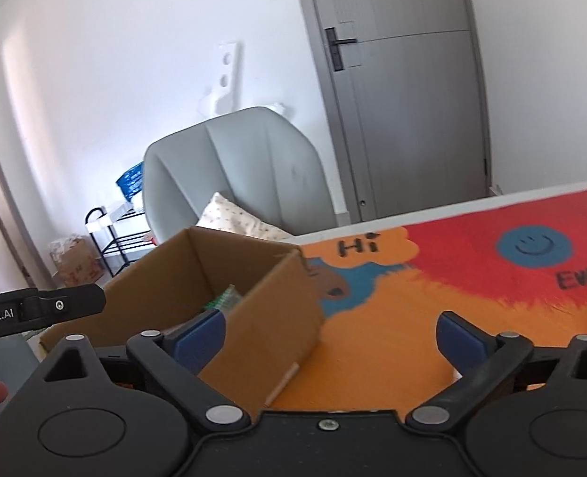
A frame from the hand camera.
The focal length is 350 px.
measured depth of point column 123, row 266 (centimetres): 234
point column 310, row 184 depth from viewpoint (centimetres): 91
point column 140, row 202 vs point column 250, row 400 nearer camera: point column 250, row 400
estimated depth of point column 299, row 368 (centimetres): 30
